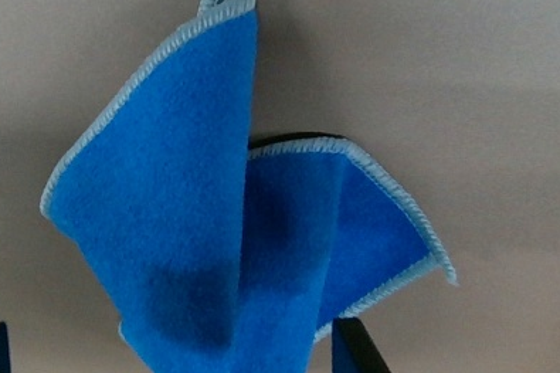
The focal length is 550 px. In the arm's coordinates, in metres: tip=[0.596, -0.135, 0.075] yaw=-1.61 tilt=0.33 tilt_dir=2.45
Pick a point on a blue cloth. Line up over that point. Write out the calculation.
Blue cloth: pixel (228, 251)
Going straight down, the gripper lands at: (177, 314)
Error right in the picture ≈ 0.014 m
Error up in the picture ≈ 0.017 m
Picture right, in the arm's axes = (cos(yaw), sin(yaw)) = (cos(-1.61), sin(-1.61)) = (-0.039, -0.999)
Picture up, in the arm's axes = (-sin(yaw), cos(yaw)) = (0.999, -0.039)
Move = error right · picture right + error up · picture up = 0.014 · (-0.039, -0.999) + 0.017 · (0.999, -0.039) = (0.016, -0.015) m
Target = tip + move = (0.596, -0.135) + (0.016, -0.015) = (0.612, -0.150) m
Distance to move = √(0.016² + (-0.015)²) = 0.022 m
Lined up already (within 0.02 m)? 0.022 ≥ 0.02, so no
